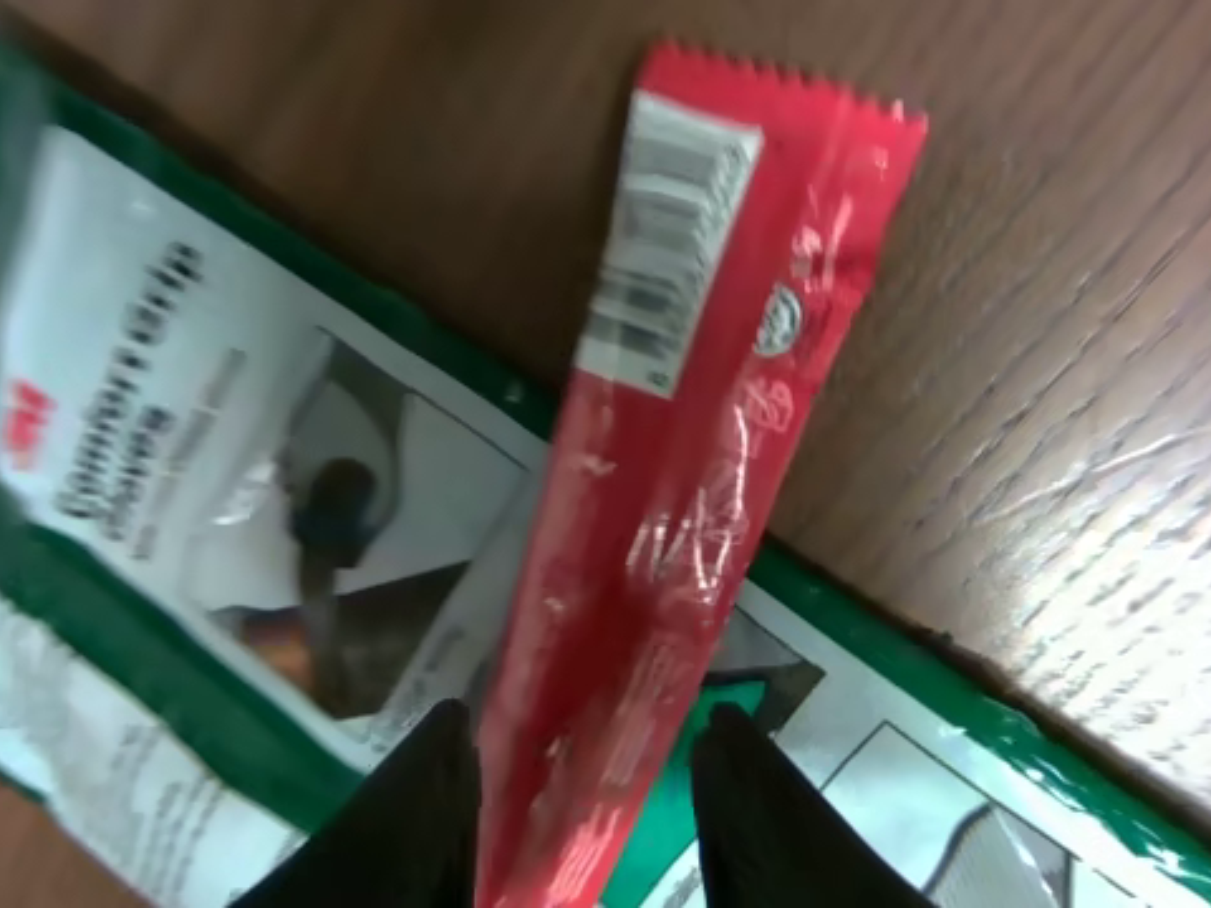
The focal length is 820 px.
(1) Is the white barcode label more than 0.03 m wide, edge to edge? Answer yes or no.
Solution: No.
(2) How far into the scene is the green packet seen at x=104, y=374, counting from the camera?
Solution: 0.124 m.
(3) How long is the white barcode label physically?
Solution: 0.031 m.
